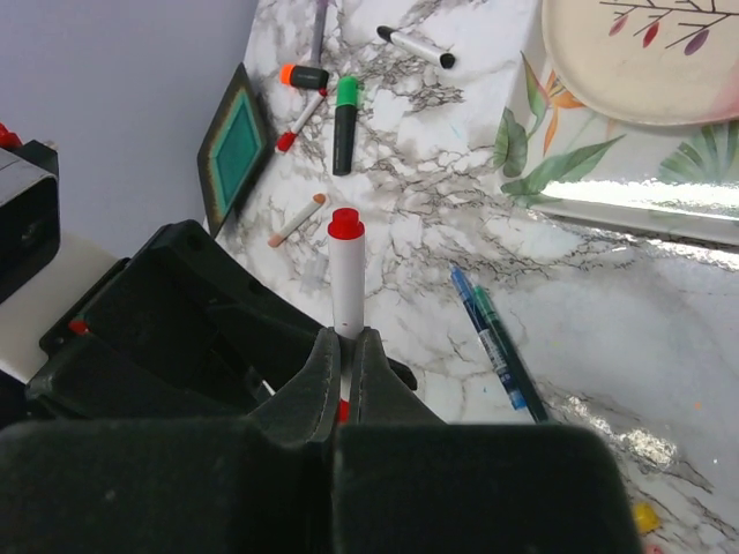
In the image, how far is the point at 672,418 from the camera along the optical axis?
0.768 ft

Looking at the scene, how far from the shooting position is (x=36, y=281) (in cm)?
16.3

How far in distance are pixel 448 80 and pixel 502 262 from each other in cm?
17.3

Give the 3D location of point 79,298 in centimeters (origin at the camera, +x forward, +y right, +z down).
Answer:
(17.2, -11.2, 0.7)

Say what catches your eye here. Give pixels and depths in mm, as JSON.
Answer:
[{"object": "slim white pen", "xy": [348, 283], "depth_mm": 124}]

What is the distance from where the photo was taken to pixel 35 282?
163mm

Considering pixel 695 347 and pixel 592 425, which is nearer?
pixel 695 347

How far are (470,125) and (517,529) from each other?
37.0cm

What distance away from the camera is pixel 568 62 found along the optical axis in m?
0.286

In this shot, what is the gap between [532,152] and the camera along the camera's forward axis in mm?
312

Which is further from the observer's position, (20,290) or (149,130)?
(149,130)

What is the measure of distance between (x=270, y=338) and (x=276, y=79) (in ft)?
1.862

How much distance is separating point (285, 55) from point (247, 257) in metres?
0.295

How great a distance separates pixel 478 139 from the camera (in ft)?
1.168

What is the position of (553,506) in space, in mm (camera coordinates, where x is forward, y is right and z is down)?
(30, 12, 15)

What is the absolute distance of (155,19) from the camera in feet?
2.341

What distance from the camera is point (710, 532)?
0.217m

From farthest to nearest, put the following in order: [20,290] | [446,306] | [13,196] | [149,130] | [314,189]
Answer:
1. [149,130]
2. [314,189]
3. [446,306]
4. [20,290]
5. [13,196]
